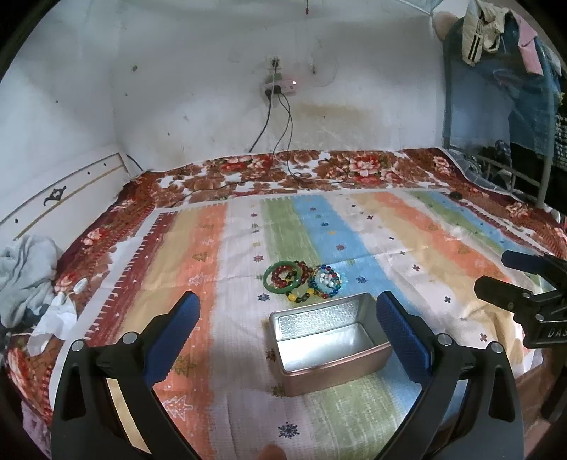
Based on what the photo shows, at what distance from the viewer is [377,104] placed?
1.05 metres

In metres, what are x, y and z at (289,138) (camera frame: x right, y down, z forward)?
(0.013, -0.525, 1.123)

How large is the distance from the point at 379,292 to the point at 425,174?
3.320 ft

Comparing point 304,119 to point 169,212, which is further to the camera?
point 304,119

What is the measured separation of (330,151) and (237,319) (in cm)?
101.6

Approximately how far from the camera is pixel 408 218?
61.3 centimetres

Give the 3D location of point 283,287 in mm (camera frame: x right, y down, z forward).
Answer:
(-7, 99, 392)

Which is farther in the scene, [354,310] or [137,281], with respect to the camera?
[137,281]

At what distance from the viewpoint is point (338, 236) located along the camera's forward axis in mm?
540

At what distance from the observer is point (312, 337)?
29.7 centimetres

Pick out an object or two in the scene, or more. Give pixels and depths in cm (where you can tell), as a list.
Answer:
- bracelets [301, 281]
- open tin [330, 341]: 28.7 cm
- striped cloth [408, 226]: 57.2 cm

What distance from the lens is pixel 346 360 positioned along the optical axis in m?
0.20

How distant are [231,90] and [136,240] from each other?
88.9 centimetres

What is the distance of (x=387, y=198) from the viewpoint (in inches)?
30.36

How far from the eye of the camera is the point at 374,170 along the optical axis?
1.02m

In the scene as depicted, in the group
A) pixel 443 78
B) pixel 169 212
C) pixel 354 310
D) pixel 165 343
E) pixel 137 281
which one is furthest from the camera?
pixel 443 78

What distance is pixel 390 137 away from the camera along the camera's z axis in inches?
45.72

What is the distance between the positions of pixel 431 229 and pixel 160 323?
68.8 centimetres
